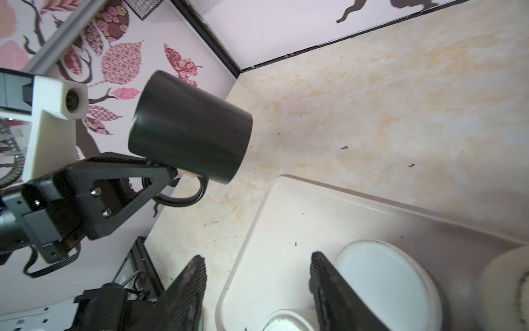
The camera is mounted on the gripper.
The black mug lies ahead of the gripper tips, along the gripper axis, by 9 cm.
Measured sideways from the fingers, the position of the black mug is 6 cm to the left.
In the gripper frame, the black mug's up/down displacement from the approach line is 3 cm up.
